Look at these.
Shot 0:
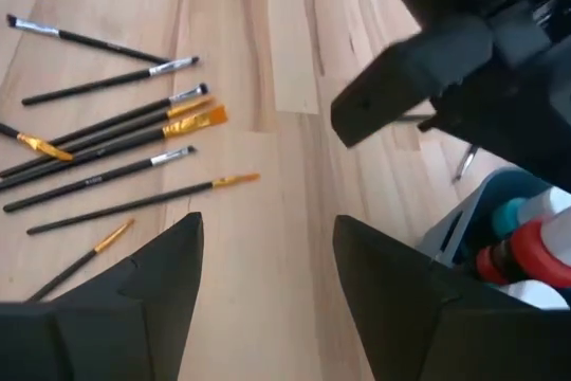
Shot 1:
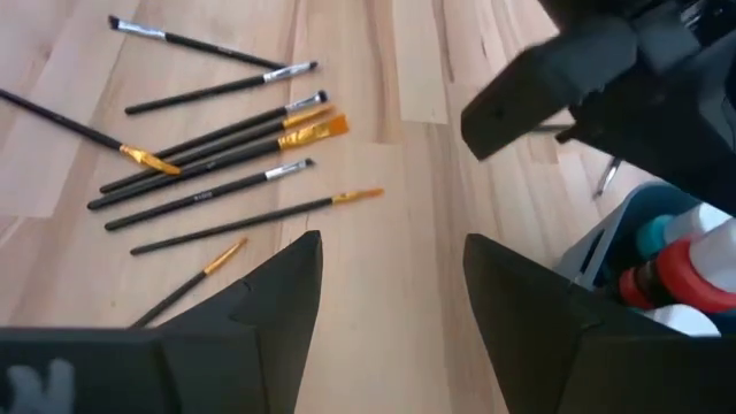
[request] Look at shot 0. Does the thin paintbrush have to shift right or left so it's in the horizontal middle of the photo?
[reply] Right
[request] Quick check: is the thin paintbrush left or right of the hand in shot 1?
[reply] Left
